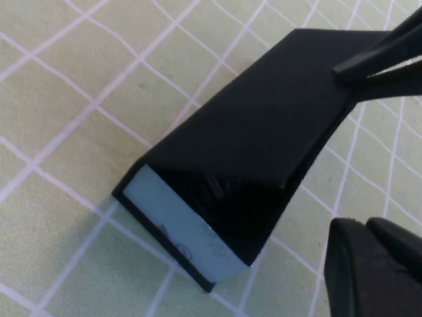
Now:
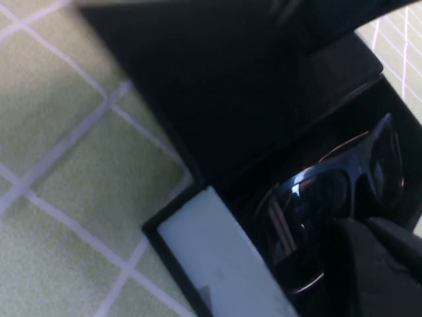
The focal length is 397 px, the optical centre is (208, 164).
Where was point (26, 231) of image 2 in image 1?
[36, 193]
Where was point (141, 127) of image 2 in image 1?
[117, 120]
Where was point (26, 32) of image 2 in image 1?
[33, 59]
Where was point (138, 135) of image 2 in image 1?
[115, 126]
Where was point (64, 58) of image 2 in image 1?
[60, 75]
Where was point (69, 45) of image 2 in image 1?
[63, 65]
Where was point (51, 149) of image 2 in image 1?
[52, 140]
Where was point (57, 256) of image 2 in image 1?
[57, 208]
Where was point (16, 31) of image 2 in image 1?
[26, 59]
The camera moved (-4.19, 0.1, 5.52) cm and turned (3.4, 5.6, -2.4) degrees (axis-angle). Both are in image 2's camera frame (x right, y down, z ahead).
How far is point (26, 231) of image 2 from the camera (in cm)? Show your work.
In image 1: (36, 193)
Lens distortion: small
Corrected for the turn = (36, 193) rotated by (-3.4, -5.6, 2.4) degrees = (-15, 210)
Parallax in x = -15 - 26 = -41 px
Pixels from centre = -15 - 208 = -223 px
Depth = (focal length * move right - pixels from centre * move ahead) / parallax = (397 * (-4.19) - (-223) * 5.52) / (-41) = (-1663.43 - (-1230.96)) / (-41) = -432.47 / (-41) = 10.5 cm
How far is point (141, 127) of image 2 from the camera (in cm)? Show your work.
In image 1: (117, 120)
Lens distortion: small
Corrected for the turn = (117, 120) rotated by (-3.4, -5.6, 2.4) degrees = (77, 138)
Parallax in x = 77 - 141 = -64 px
Pixels from centre = 77 - 208 = -131 px
Depth = (focal length * move right - pixels from centre * move ahead) / parallax = (397 * (-4.19) - (-131) * 5.52) / (-64) = (-1663.43 - (-723.12)) / (-64) = -940.31 / (-64) = 14.7 cm
